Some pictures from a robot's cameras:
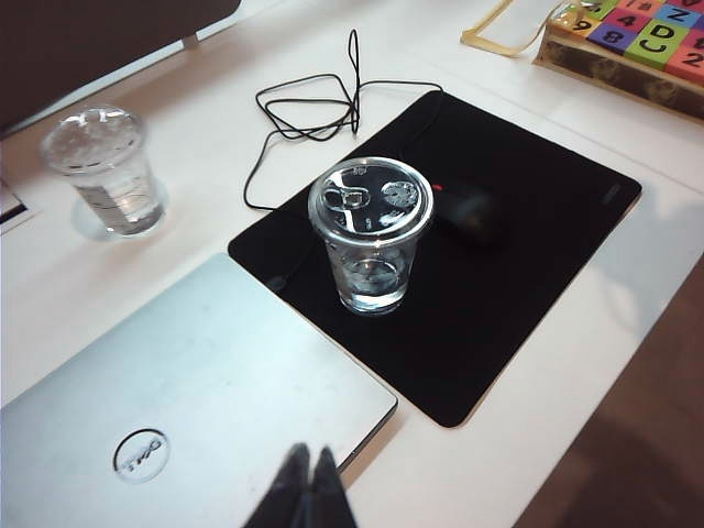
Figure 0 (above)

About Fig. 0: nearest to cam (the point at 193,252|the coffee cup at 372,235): The coffee cup at 372,235
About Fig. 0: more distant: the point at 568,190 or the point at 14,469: The point at 568,190
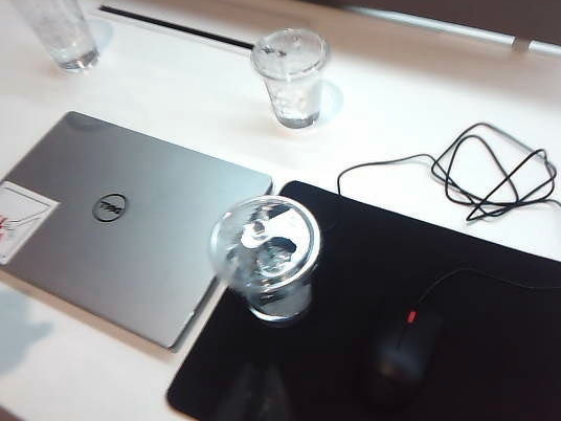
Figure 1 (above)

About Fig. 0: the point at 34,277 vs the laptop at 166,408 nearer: The laptop at 166,408
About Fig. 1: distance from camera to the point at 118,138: 0.647 meters
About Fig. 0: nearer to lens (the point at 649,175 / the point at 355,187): The point at 355,187
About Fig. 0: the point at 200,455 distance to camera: 0.370 meters
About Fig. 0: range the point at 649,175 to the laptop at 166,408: 0.551 meters
